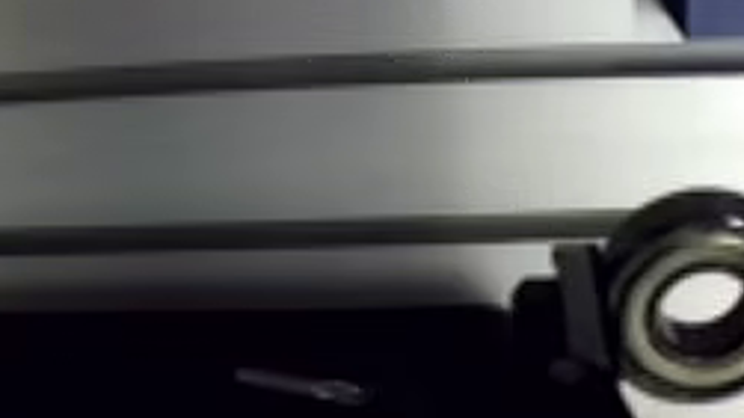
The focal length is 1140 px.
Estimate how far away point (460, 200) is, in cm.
32.9
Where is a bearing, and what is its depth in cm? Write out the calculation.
Pixel: (698, 226)
Opposite edges: (692, 190), (714, 399)
Span in pixels = √((714 − 692)² + (399 − 190)²) = 210 px
True span ≈ 3.5 cm
Distance = focal length × true span ÷ span in pixels = 1140 × 3.5 ÷ 210 = 19.0 cm
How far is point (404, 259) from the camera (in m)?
0.337
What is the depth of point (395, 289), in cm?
34.1
